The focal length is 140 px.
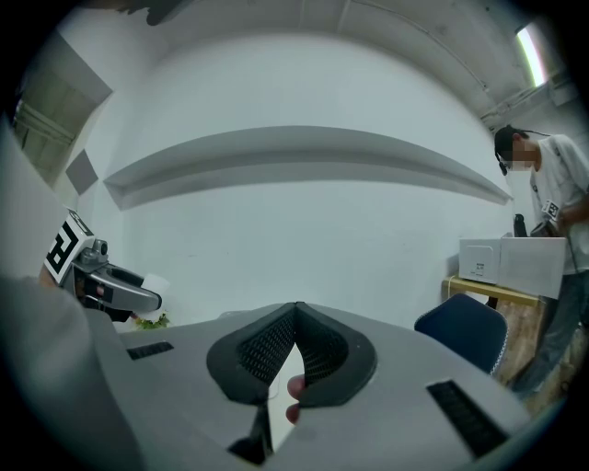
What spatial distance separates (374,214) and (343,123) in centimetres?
41.2

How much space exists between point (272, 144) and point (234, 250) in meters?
0.47

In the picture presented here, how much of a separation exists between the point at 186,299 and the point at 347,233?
791mm

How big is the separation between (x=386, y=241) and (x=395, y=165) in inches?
16.92

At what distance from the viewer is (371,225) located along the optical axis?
1.953 ft

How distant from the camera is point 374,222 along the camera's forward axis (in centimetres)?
59.7

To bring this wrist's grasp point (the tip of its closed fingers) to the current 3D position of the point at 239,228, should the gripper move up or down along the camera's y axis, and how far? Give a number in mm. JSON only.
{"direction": "up", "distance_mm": 79}

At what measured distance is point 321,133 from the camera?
46.6 centimetres

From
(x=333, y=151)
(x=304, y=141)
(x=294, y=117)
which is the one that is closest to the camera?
(x=294, y=117)

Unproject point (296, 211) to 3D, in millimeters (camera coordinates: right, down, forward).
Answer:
(2, -99, 567)

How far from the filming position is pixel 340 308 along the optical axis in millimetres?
570

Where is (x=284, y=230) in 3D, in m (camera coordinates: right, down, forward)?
(-0.046, -0.019, 0.560)

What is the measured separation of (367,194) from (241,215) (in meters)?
0.57

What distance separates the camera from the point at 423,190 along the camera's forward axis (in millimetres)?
638

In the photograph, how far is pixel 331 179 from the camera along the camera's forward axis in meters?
0.59

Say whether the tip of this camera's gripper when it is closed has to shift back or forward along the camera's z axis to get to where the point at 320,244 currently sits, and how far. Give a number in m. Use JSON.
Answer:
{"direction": "forward", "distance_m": 0.464}

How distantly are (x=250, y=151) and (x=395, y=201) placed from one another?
0.73 m

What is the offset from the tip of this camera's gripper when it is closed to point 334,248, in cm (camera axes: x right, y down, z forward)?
(16.9, 0.5, 46.9)

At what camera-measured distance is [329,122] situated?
429 millimetres

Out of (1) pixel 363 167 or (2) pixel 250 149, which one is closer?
(2) pixel 250 149

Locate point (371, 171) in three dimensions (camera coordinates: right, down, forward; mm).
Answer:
(371, -315, 606)

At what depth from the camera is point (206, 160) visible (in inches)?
21.09

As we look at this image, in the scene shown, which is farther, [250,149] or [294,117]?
[250,149]

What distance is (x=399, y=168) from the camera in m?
0.63

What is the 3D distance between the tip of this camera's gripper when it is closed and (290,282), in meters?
0.47

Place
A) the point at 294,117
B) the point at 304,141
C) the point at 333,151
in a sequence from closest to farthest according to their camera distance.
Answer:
the point at 294,117 → the point at 304,141 → the point at 333,151
